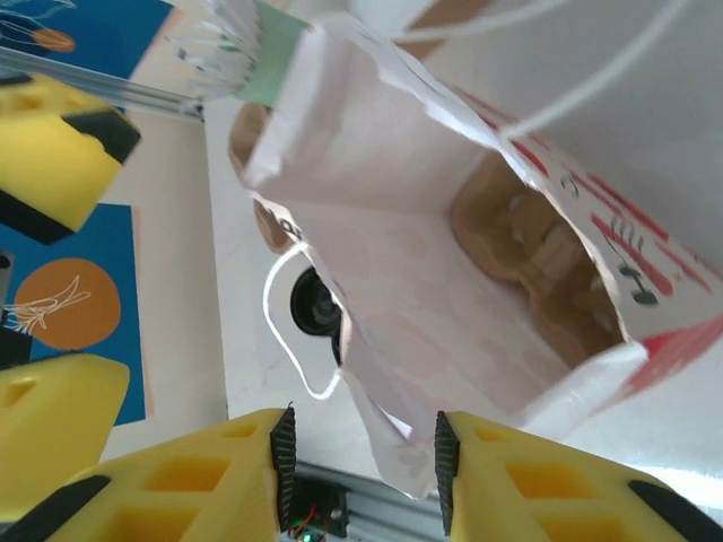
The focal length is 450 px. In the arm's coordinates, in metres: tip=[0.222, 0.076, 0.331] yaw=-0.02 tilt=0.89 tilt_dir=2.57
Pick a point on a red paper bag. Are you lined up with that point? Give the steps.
Red paper bag: at (429, 294)
Spot straight below the gripper: (690, 305)
Error right in the image ~ -0.138 m
Error up in the image ~ 0.006 m
Image right, in the arm's axes = (cos(yaw), sin(yaw)) = (cos(-0.02), sin(-0.02)) = (1.000, -0.020)
Image up, in the arm's axes = (-sin(yaw), cos(yaw)) = (0.020, 1.000)
Move = error right * image right + error up * image up = -0.138 * (1.000, -0.020) + 0.006 * (0.020, 1.000) = (-0.138, 0.009) m
New position = tip + move = (0.222, 0.076) + (-0.138, 0.009) = (0.084, 0.085) m
Distance to move = sqrt((-0.138)**2 + 0.009**2) = 0.138 m
Lined up (within 0.02 m)? 0.138 >= 0.02, so no
